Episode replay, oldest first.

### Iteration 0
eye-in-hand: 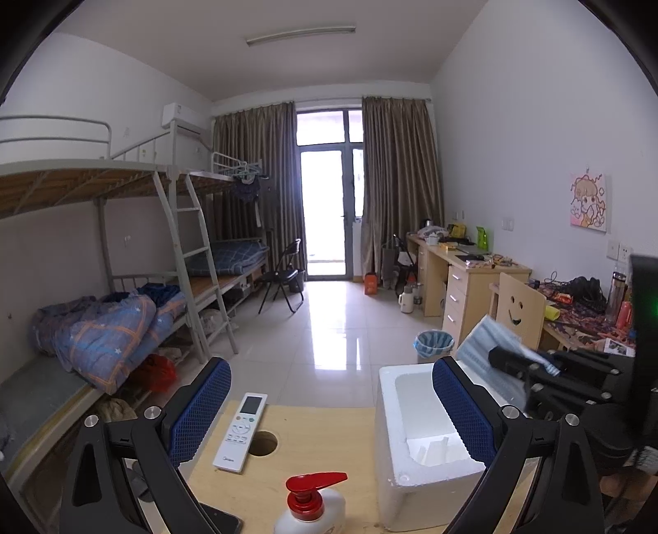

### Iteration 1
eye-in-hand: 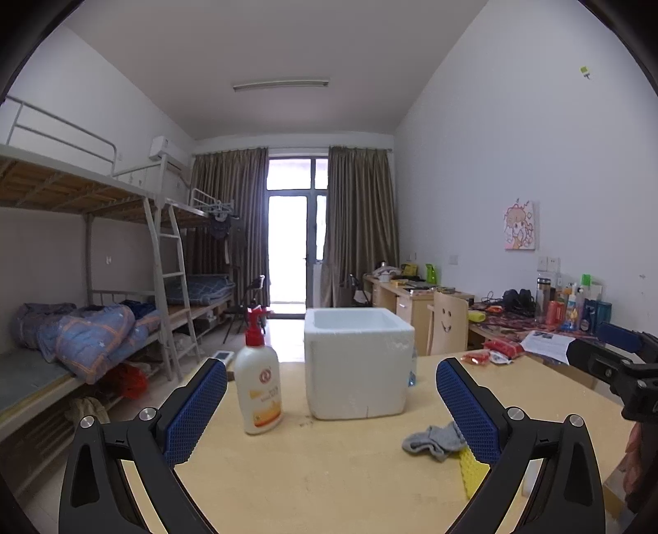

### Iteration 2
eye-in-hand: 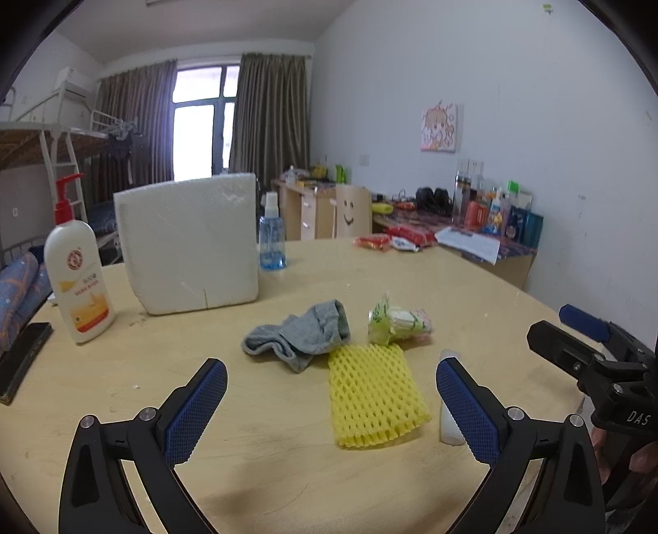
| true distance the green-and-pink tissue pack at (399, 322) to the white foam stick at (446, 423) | 0.10 meters. |
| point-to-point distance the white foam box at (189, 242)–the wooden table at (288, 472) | 0.25 meters. |
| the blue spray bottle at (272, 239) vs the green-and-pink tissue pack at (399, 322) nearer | The green-and-pink tissue pack. |
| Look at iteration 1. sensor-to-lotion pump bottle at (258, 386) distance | 0.33 meters. |
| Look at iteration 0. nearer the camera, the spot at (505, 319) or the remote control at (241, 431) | The remote control at (241, 431). |
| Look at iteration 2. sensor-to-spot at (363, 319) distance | 0.30 meters. |
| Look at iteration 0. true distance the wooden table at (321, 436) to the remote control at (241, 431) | 0.14 meters. |
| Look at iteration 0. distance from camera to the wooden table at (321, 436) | 0.38 meters. |
